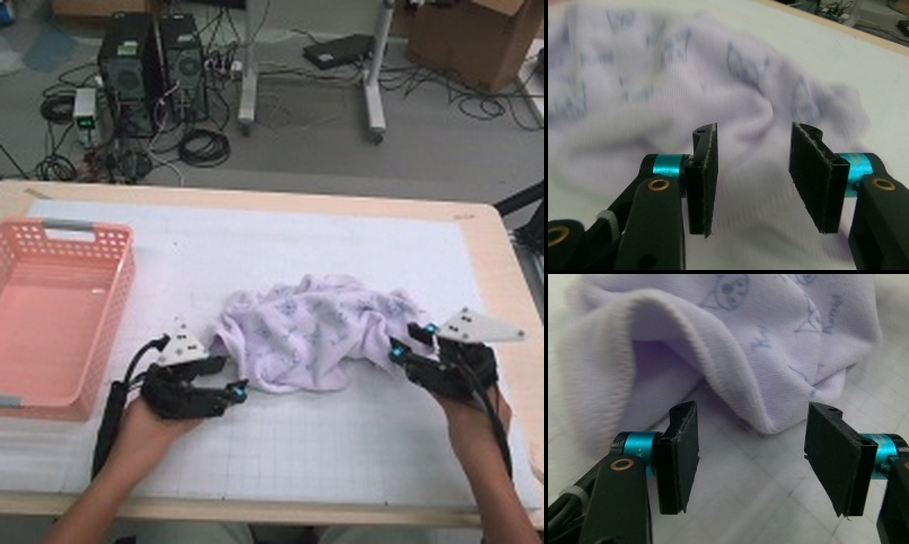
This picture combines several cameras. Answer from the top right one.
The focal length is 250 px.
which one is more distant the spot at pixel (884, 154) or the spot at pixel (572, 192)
spot at pixel (884, 154)

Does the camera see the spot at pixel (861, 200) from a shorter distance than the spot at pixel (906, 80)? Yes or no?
Yes

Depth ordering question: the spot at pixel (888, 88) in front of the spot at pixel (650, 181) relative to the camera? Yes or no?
No

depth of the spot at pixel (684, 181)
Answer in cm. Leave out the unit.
7.5

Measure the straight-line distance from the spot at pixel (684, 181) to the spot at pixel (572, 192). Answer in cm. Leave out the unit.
13.4

